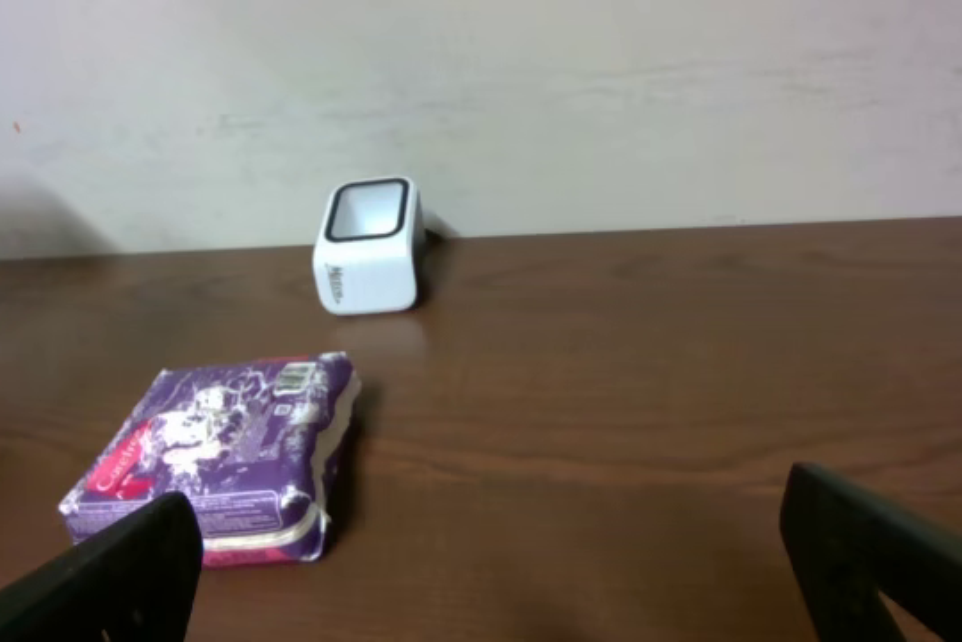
From the end effector fingertips to the white barcode scanner it is 16.6 inches.
The purple pack sits 9.5 inches from the gripper's fingertips.
